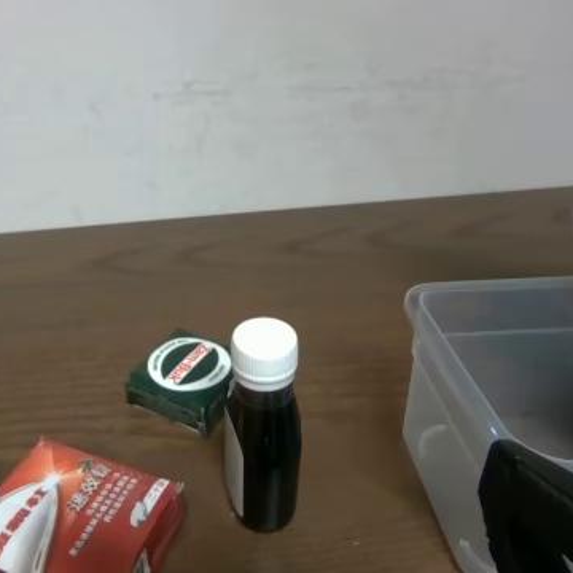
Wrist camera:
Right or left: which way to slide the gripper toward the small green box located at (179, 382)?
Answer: Left, judging by the image.
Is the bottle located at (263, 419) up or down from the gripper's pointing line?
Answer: For pointing at the bottle located at (263, 419), the required vertical shift in the gripper frame is down.
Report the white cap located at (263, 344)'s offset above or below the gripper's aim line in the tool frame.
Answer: The TCP, moving up or down in the end effector's frame to center on the white cap located at (263, 344), needs to go 1.9 inches down.
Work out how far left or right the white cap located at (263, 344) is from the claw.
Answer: 0.7 inches to the right to line up with the white cap located at (263, 344).
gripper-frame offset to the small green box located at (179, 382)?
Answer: Using the gripper's own axes, the move from the fingertips to the small green box located at (179, 382) is 1.1 inches to the left, 5.1 inches down and 8.0 inches forward.
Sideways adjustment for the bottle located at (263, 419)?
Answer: 0.7 inches to the right.
